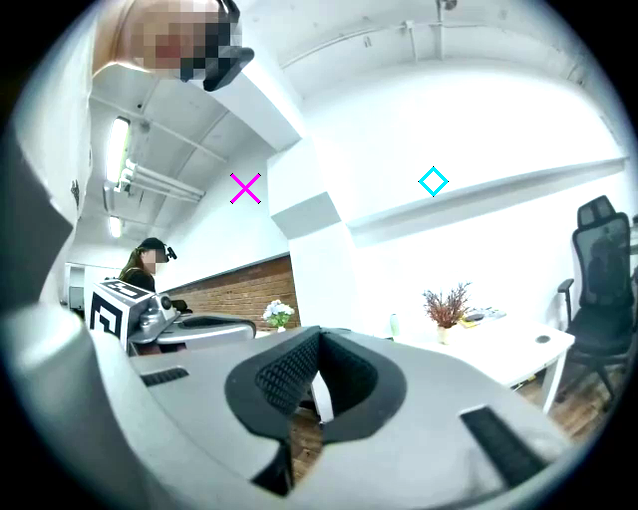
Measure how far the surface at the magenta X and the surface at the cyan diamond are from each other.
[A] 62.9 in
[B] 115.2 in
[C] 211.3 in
A
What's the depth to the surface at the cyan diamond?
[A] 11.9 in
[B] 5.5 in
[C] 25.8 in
C
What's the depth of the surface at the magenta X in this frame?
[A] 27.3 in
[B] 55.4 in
B
